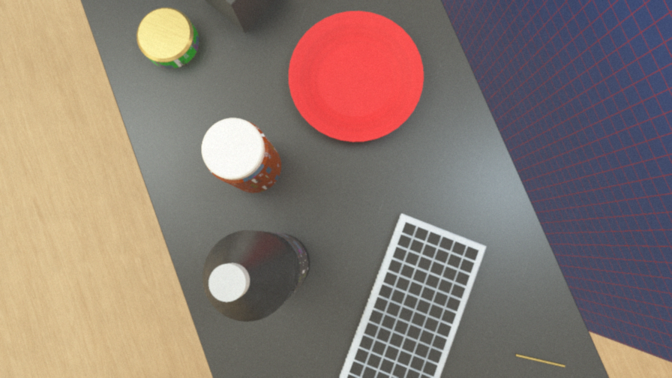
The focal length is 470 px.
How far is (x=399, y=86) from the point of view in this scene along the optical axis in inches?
27.66

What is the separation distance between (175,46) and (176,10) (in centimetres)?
5.5

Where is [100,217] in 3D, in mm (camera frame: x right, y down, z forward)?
(-800, 95, 1584)

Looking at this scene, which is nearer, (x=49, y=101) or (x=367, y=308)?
(x=367, y=308)

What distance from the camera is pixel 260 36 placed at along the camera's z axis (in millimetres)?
724

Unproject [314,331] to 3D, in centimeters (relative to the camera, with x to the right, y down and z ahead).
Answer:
(-3.1, 20.5, 67.4)

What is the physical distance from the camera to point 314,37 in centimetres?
70.2

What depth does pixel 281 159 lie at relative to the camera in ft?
2.30

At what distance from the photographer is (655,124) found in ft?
2.55

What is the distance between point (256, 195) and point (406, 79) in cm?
28.2

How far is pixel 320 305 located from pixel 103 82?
135.6cm

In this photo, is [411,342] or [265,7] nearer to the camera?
[411,342]

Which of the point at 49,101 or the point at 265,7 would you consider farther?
the point at 49,101

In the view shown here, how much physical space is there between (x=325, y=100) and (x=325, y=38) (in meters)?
0.10

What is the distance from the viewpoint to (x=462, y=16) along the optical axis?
1.35 metres

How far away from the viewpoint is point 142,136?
710mm

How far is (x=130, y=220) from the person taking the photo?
1.58 metres
